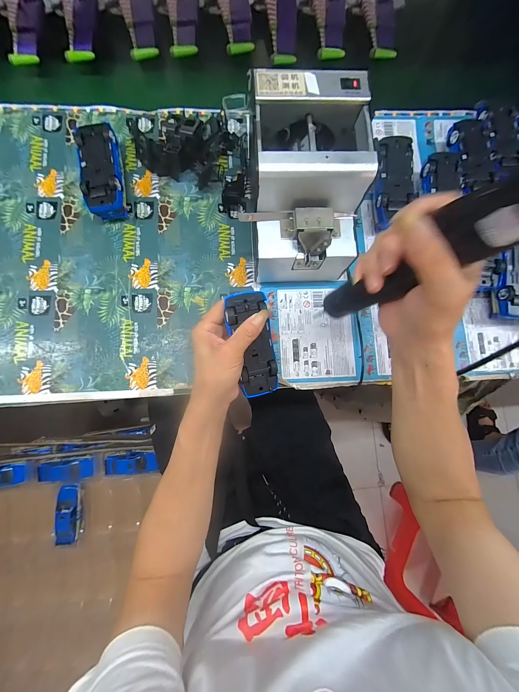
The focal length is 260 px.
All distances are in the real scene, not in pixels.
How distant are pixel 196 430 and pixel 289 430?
0.277 m

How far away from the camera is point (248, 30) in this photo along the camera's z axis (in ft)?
1.370

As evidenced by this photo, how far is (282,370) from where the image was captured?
14.74 inches

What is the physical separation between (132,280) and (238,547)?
442 millimetres

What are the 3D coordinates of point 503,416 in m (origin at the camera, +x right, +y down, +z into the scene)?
(1.119, 0.322, 1.190)

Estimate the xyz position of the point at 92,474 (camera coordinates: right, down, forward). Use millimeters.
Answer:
(-411, 316, 636)

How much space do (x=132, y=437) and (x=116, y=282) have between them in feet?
1.744

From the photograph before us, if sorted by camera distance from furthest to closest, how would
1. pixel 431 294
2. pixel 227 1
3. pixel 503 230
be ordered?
pixel 227 1 > pixel 431 294 > pixel 503 230

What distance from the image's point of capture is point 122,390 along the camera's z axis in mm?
359

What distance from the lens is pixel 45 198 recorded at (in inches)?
15.37

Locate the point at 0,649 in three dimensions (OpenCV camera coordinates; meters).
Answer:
(-0.633, 0.739, 0.633)

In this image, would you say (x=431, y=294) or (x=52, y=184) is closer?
(x=431, y=294)

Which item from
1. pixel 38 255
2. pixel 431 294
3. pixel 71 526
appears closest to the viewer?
pixel 431 294

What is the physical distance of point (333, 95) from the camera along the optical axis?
10.56 inches

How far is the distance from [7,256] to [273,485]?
21.89 inches

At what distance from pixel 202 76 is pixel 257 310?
1.579 ft

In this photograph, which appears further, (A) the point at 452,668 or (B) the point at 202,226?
(B) the point at 202,226

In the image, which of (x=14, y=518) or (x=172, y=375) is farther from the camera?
(x=14, y=518)

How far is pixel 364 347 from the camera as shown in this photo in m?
0.384

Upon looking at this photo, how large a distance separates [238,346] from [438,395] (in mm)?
211

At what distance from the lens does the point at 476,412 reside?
1123 mm

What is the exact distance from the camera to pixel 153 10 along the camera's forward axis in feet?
1.386

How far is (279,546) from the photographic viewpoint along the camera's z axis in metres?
0.377
